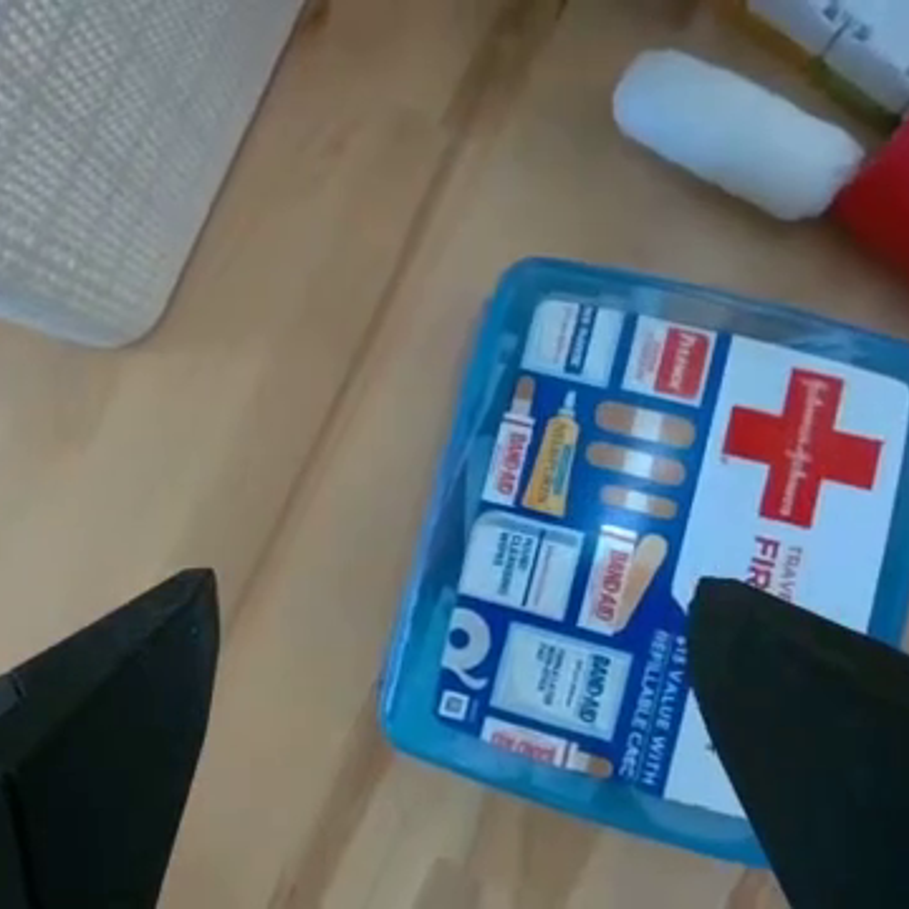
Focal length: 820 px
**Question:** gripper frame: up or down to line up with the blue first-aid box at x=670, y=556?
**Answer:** down

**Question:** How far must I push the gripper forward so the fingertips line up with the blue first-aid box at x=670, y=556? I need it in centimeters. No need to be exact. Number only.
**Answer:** 11

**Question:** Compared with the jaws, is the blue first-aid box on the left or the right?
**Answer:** right

